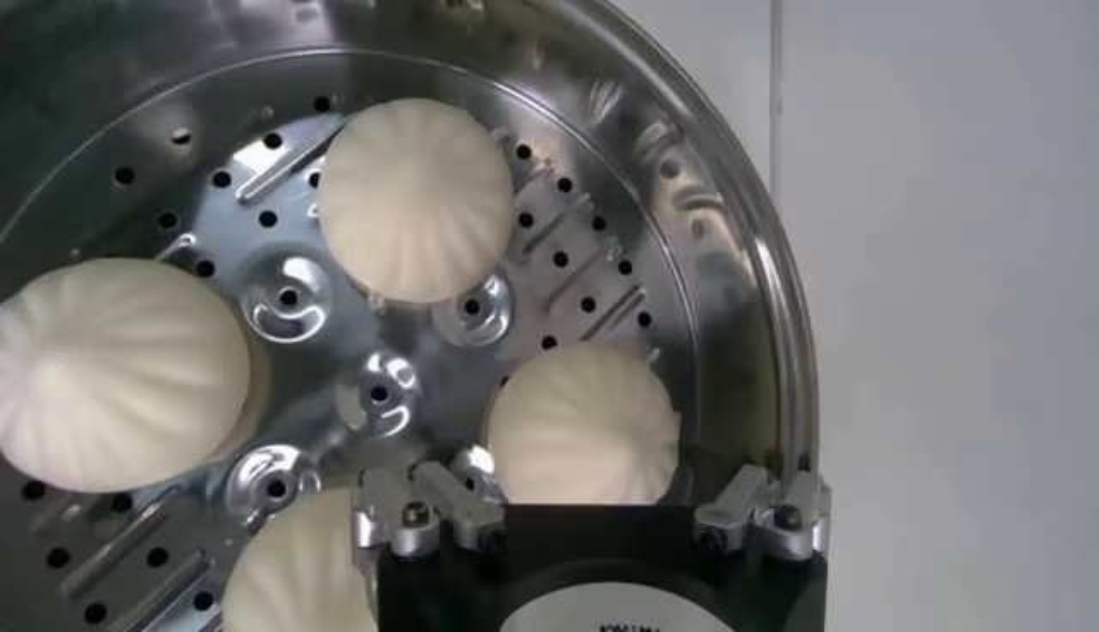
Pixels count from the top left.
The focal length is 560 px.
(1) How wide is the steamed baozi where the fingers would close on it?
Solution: 7.1 cm
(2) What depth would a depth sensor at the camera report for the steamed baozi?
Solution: 19.2 cm
